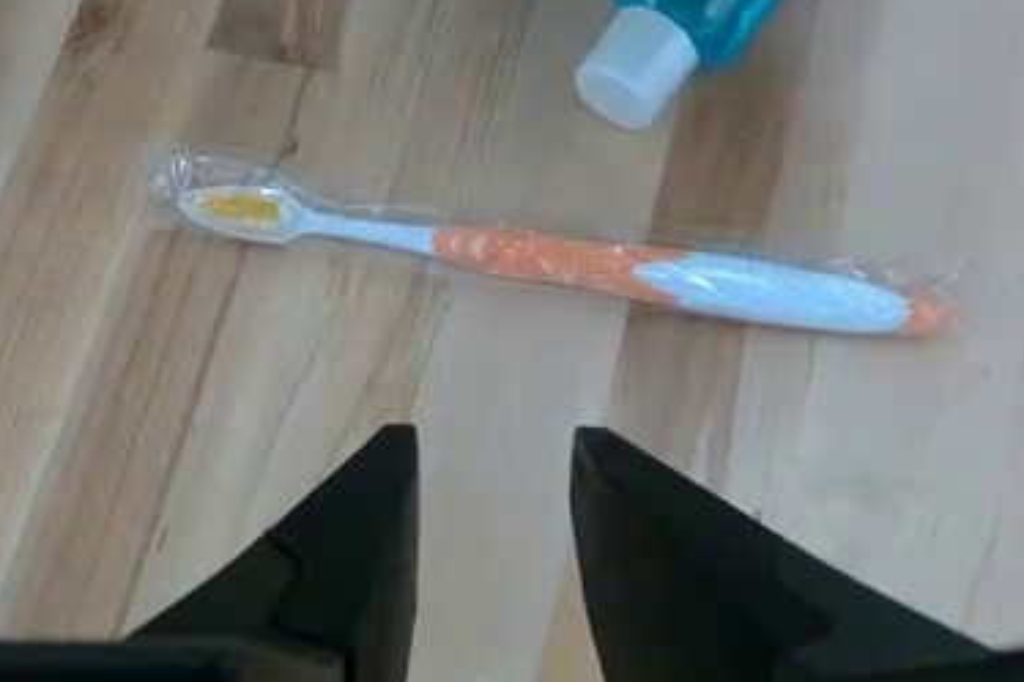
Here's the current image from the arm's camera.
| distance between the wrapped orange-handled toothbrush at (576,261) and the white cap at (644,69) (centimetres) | 4.8 |
